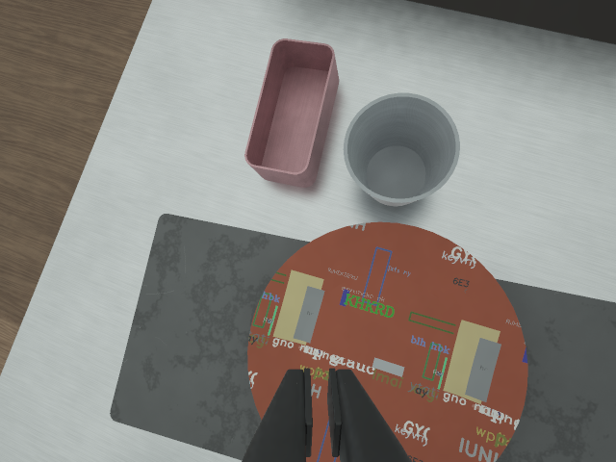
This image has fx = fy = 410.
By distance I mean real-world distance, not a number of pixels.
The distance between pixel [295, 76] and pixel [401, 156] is 13.5 cm.
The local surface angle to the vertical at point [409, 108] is 10 degrees.
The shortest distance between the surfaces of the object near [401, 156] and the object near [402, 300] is 1.5 cm.
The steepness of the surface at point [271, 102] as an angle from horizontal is 89 degrees.
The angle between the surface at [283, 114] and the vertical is 90 degrees.
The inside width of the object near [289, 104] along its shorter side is 5.5 cm.
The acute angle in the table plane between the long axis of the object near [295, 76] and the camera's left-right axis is 77 degrees.
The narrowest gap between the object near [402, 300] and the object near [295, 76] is 5.2 cm.
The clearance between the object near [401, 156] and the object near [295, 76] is 3.5 cm.
